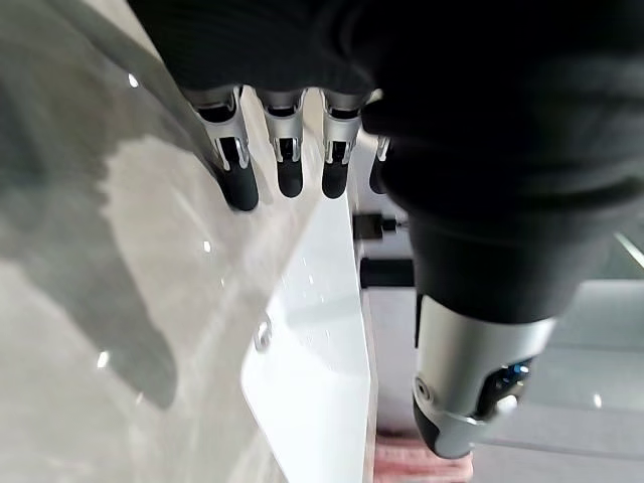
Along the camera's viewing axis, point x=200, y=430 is 13.9 cm out.
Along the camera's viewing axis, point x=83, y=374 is 9.1 cm out.
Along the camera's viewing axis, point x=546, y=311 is 7.0 cm out.
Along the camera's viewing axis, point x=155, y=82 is 11.7 cm out.
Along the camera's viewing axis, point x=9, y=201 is 7.4 cm out.
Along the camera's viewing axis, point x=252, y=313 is 18.5 cm out.
